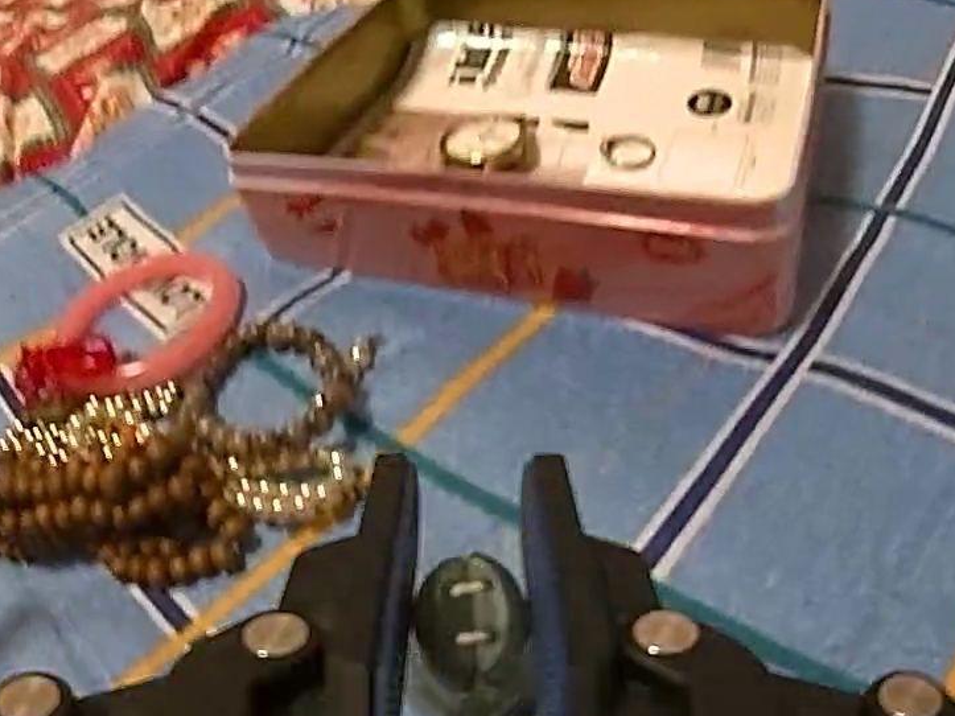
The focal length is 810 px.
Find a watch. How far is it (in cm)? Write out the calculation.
Location: (484, 145)
Edges: (440, 143), (535, 143)
Size in pixels = 535 - 440 = 95 px
Physical size ≈ 3.7 cm
Distance from the camera = focal length × physical size / size in pixels = 810 × 3.7 / 95 = 31.5 cm
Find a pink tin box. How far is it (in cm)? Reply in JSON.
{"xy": [572, 140], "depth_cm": 31.5}
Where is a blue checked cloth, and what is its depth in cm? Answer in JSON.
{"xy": [785, 527], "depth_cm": 17.4}
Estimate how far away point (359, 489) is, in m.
0.215
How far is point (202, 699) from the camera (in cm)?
6.3
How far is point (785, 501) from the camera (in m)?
0.179
